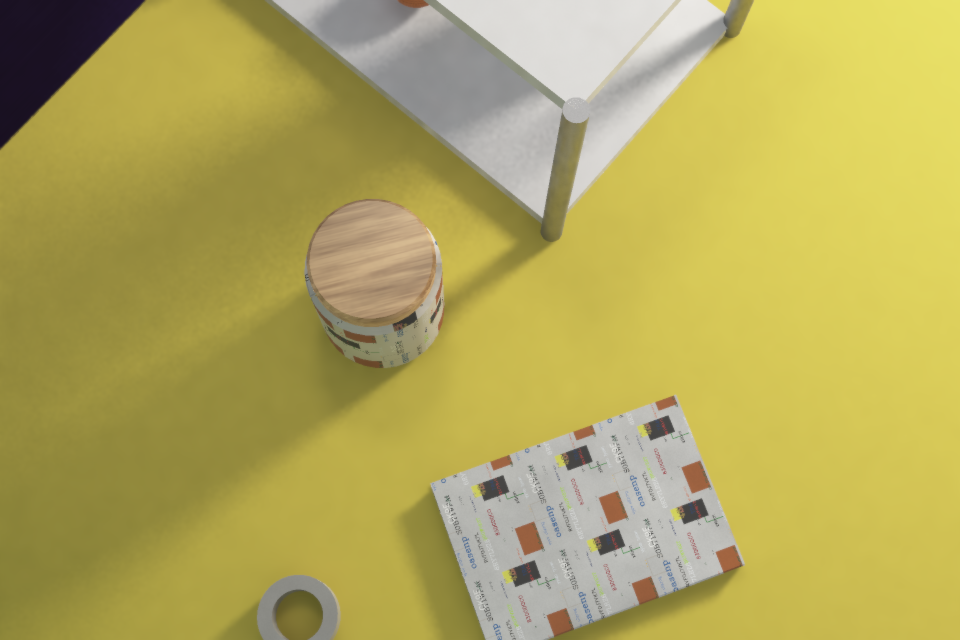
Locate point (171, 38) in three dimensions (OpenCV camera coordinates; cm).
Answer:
(-21.9, -20.0, 93.1)

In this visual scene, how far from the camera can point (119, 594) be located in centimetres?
83.6

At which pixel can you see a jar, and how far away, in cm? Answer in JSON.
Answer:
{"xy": [376, 282], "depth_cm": 76.6}

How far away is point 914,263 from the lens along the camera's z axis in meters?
0.90

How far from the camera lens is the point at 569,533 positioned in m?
0.83

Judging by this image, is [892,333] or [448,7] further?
[892,333]

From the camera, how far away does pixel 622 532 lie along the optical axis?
2.742 feet

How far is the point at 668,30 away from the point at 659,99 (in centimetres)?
5.3

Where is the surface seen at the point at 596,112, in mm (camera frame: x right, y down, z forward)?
(81, -144, 908)

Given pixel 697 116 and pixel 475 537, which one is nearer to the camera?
pixel 475 537

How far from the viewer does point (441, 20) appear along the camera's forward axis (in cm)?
92.3

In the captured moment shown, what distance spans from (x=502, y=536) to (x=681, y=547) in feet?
0.37

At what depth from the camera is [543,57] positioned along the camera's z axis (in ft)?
2.31

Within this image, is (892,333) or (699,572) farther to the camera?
(892,333)

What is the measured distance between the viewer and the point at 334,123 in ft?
3.01

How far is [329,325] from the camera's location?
79.8cm

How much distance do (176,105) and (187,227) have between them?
91mm

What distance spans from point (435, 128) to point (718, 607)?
0.37 m
